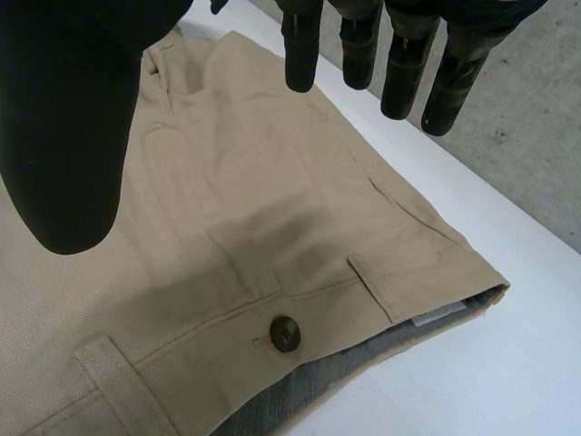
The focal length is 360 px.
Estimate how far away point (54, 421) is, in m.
0.120
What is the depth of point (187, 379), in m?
0.146
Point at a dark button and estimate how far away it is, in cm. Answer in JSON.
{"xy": [285, 331], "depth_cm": 18.4}
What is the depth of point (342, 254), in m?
0.256
